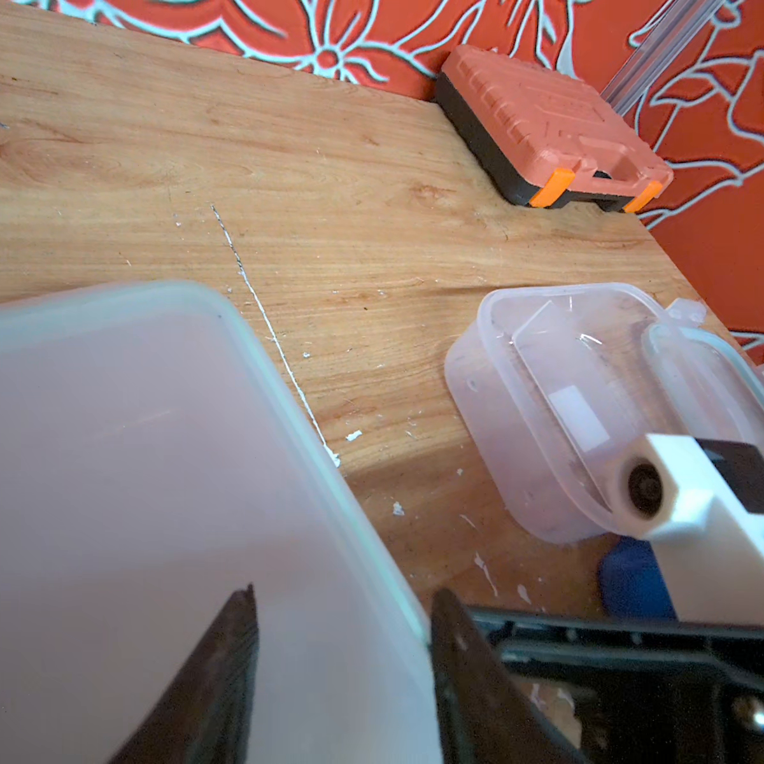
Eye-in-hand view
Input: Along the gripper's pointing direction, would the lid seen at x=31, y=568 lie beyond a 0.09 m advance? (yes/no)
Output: No.
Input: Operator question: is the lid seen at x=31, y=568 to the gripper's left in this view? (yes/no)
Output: Yes.
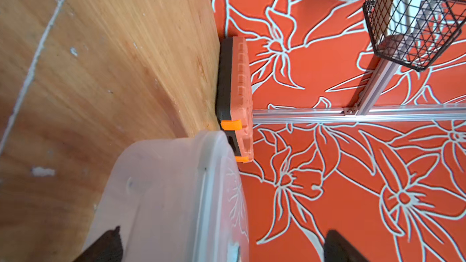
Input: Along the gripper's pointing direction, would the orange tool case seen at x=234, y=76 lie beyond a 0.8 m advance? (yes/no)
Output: No.
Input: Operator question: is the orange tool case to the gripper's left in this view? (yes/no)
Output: No.
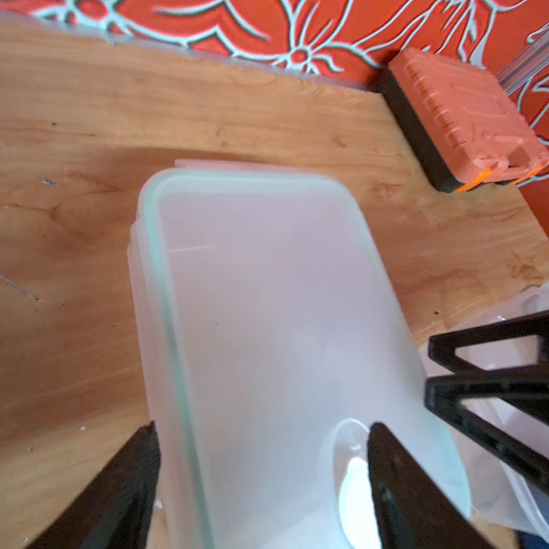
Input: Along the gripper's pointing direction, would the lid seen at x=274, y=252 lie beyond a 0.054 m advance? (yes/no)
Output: Yes.
